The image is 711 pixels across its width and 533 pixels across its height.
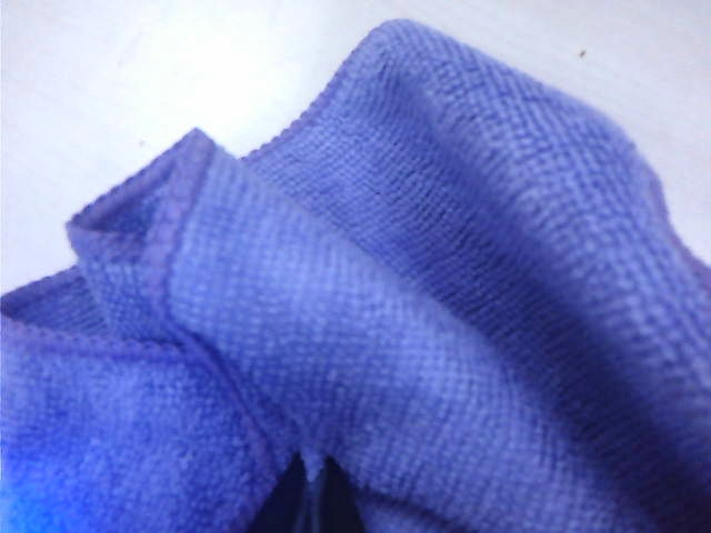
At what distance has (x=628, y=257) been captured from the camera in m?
0.083

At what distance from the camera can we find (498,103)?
97 millimetres

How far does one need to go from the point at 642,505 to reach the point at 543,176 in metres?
0.064

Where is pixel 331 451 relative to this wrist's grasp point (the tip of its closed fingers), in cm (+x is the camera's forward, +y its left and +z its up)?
(0.0, -0.3, 0.2)

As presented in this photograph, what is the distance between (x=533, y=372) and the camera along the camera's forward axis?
0.103 meters

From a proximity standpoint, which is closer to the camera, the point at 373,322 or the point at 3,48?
the point at 373,322

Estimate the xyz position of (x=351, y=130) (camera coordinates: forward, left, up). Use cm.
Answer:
(12.5, 0.3, 3.3)

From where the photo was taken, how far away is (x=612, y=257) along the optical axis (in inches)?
3.29

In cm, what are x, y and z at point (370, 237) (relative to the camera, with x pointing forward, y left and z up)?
(12.0, -0.2, 0.7)

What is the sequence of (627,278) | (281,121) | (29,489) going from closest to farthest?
(627,278)
(29,489)
(281,121)

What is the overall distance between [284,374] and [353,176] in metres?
0.054

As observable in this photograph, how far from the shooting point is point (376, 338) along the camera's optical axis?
0.290 feet

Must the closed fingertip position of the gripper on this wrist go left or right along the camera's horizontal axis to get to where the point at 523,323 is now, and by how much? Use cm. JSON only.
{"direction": "right", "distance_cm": 4.2}

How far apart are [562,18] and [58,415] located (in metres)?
0.149

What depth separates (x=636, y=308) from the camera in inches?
3.23

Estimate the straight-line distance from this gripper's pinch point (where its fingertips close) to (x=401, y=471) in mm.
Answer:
17

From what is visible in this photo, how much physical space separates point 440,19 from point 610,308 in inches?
3.44

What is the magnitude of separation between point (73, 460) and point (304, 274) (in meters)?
0.067

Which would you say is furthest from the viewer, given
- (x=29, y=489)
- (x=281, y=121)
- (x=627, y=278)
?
(x=281, y=121)

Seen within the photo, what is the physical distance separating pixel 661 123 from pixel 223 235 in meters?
0.102

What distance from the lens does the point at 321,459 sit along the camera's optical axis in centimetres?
9.6

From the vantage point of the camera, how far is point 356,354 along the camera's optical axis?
89mm

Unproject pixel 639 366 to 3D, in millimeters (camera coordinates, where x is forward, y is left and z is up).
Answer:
(83, -46, -17)

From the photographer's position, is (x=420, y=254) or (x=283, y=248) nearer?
(x=283, y=248)

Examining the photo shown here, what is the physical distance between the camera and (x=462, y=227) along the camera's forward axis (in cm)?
11.1

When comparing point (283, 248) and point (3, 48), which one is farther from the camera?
point (3, 48)
